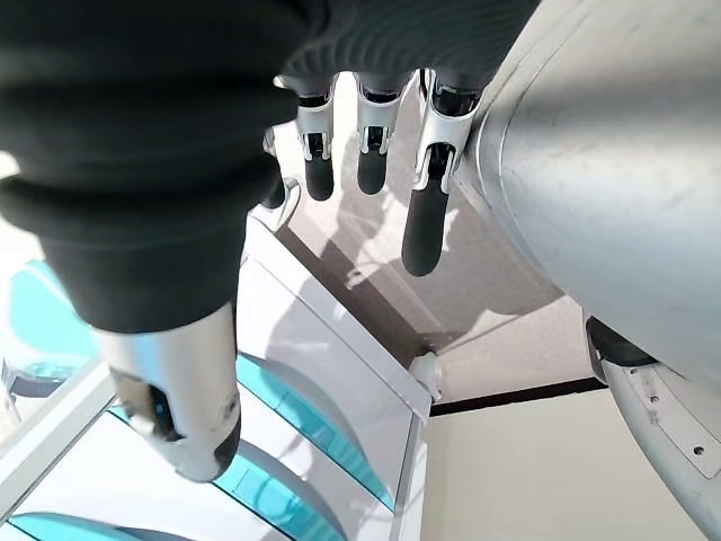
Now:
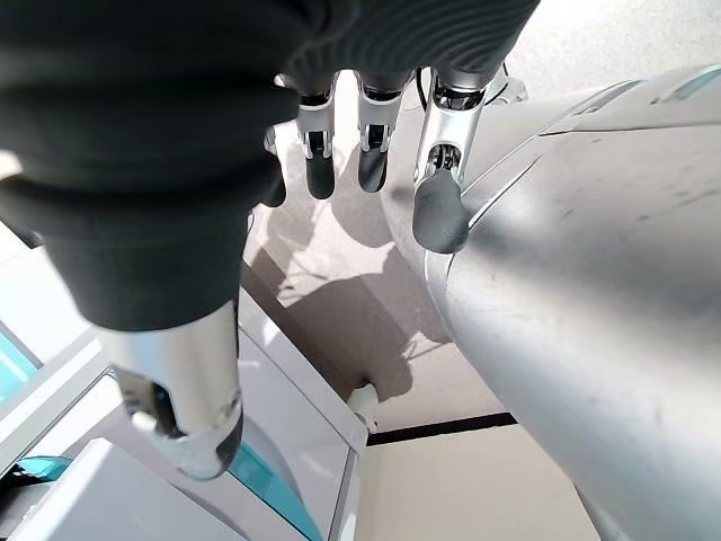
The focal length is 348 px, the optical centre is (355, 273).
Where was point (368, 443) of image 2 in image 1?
[433, 412]
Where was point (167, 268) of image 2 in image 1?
on the gripper
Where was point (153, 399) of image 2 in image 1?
on the gripper
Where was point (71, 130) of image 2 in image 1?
on the gripper
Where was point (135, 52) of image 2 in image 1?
on the gripper
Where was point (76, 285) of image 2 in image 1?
on the gripper
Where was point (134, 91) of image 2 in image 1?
on the gripper
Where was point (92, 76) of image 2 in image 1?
on the gripper
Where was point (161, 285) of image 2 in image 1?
on the gripper
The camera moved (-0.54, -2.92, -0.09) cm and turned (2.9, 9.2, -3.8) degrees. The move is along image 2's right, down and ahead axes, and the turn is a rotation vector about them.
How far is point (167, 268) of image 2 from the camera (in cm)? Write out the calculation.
Same point in image 1: it moves with the camera, so can't triangulate
Estimated depth ≈ 5.4 cm
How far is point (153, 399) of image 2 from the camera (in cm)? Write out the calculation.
Same point in image 1: it moves with the camera, so can't triangulate
Estimated depth ≈ 6.6 cm
